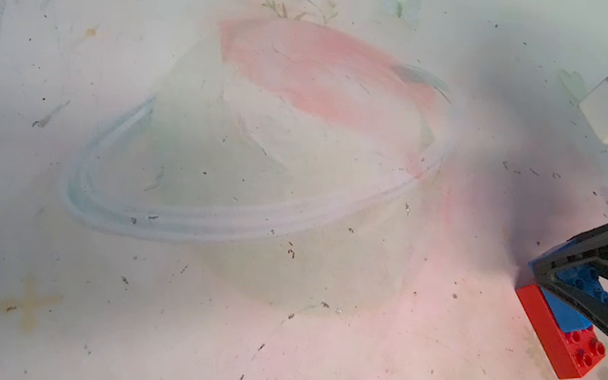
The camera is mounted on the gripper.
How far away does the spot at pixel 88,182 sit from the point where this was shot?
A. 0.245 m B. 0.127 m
A
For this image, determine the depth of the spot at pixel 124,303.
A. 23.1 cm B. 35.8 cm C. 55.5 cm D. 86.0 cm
A
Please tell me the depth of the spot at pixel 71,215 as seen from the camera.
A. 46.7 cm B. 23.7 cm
B
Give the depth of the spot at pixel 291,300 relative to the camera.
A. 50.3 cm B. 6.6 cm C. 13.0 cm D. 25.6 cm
D
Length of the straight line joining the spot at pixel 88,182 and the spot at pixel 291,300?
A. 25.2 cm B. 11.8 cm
B
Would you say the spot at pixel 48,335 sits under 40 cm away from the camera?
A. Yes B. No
A
